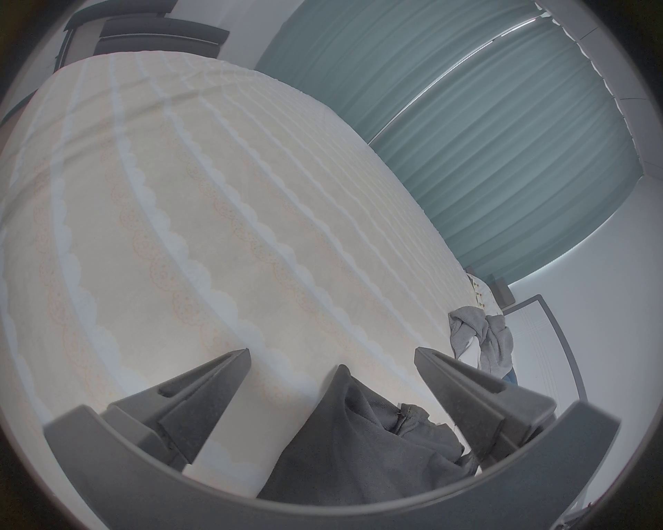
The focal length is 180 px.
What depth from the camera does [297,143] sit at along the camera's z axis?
31.5cm

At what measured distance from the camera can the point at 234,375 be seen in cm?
7.6

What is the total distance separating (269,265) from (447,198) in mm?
1493

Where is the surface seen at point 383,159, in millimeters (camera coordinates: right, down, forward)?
(418, -842, 1262)

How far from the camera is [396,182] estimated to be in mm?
902

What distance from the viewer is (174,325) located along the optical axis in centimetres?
8.6

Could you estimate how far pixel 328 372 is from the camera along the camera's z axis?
13.9 cm

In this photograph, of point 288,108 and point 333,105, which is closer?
point 288,108

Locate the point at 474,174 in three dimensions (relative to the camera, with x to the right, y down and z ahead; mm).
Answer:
(1046, -668, 1000)

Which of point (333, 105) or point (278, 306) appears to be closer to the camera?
point (278, 306)

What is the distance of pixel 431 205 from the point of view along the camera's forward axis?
4.150ft

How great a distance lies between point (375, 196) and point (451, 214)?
1151 millimetres

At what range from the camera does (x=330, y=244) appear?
225 millimetres

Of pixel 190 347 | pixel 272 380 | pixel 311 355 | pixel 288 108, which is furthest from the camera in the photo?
pixel 288 108

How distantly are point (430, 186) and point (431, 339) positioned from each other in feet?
4.314

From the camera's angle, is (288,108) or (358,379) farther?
(288,108)

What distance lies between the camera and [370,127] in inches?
46.15

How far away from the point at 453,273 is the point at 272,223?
85.3 cm

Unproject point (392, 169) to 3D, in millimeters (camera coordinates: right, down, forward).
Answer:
(482, -758, 1272)

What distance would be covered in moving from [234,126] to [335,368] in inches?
13.87

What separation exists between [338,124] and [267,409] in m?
1.078

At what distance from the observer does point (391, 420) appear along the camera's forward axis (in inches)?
5.33

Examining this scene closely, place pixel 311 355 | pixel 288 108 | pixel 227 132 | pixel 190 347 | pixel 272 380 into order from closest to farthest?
pixel 190 347, pixel 272 380, pixel 311 355, pixel 227 132, pixel 288 108
